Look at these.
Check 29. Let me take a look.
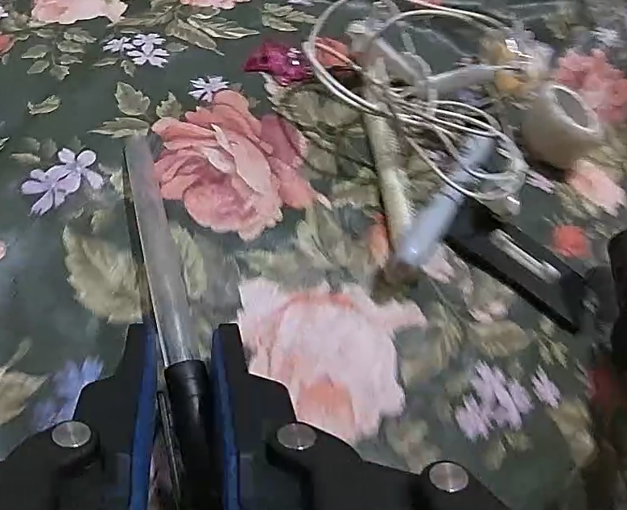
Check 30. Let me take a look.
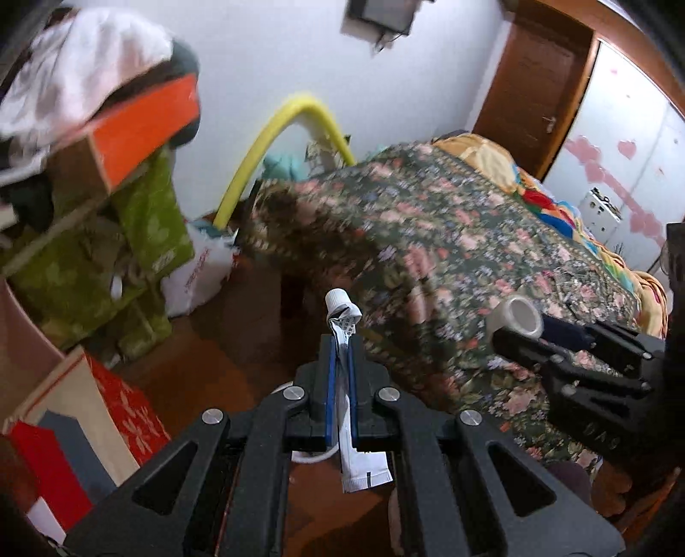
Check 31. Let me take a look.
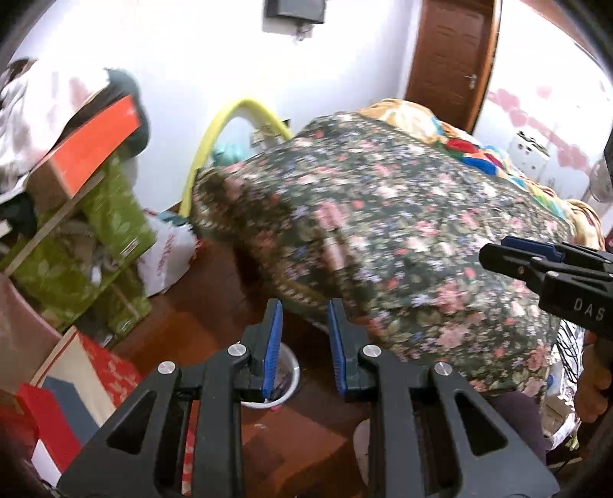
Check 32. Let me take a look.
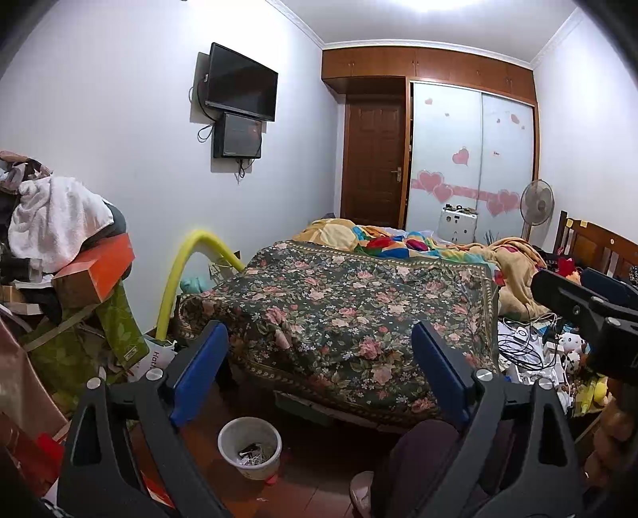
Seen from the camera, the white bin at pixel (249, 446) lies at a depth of 61.5cm.
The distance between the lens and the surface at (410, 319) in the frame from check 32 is 65.9cm.
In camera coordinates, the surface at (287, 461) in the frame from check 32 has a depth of 59.5cm.
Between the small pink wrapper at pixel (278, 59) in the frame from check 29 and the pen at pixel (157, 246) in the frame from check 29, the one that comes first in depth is the pen.
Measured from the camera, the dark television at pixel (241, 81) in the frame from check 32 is 118.8cm away.
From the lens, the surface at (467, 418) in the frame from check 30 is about 6.3cm away.
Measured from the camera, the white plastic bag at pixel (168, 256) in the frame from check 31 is 75.4cm away.
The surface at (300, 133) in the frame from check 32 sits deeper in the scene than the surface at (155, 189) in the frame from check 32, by 119.1cm.
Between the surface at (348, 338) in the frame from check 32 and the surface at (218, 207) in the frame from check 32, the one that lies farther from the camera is the surface at (218, 207) in the frame from check 32.
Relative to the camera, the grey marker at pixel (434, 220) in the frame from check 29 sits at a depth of 15.1cm.
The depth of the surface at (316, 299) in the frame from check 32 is 77.8cm.
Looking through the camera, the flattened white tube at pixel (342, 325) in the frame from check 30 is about 13.8cm away.
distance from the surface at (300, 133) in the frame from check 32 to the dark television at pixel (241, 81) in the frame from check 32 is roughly 102.7cm
